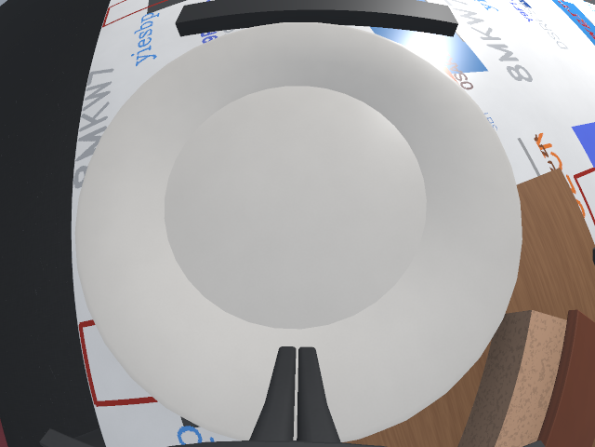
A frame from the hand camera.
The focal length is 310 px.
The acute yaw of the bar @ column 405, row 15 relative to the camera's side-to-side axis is 1 deg.
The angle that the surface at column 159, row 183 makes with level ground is 18 deg.
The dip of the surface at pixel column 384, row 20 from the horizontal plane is 90 deg.
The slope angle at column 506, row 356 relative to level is 90 deg.
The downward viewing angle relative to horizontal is 71 deg.
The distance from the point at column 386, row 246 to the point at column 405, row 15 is 183 millimeters.
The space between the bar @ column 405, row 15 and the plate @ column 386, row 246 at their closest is 23 millimeters.
